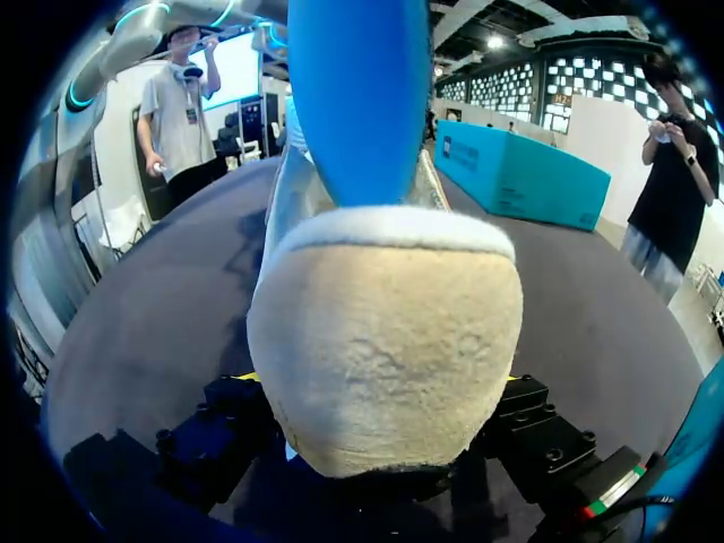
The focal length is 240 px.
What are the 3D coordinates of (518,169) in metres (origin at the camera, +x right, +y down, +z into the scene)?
(0.214, -0.166, 0.289)

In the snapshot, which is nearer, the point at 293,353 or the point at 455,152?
the point at 293,353

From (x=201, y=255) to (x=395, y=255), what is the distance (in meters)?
0.286

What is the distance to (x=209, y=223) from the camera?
11.87 inches

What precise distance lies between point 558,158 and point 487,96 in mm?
7400

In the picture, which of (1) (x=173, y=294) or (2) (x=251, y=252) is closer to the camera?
(1) (x=173, y=294)

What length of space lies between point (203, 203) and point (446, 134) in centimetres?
58.0

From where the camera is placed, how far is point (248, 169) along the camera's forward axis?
0.620m

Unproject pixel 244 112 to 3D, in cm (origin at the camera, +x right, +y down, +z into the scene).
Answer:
(-253.6, -315.9, 318.5)

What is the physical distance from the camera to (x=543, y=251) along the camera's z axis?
262 mm

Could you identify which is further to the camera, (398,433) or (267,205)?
(267,205)

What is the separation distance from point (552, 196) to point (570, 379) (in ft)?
1.088

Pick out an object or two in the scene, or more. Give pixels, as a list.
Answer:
- broad blue strip [360, 95]

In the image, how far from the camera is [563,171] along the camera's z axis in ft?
0.924

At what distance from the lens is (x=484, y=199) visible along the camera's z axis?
35.5 centimetres

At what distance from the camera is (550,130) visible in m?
4.136

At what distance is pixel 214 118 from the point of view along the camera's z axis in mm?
2598

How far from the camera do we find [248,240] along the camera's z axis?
0.843ft
